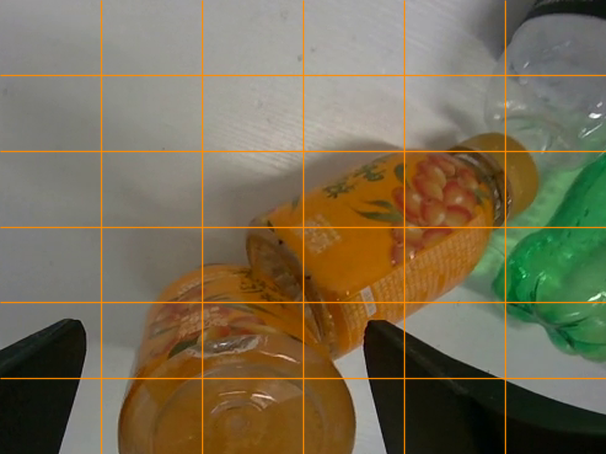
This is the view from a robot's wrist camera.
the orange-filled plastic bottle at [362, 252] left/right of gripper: right
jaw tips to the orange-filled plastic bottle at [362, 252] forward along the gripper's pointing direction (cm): 2.6
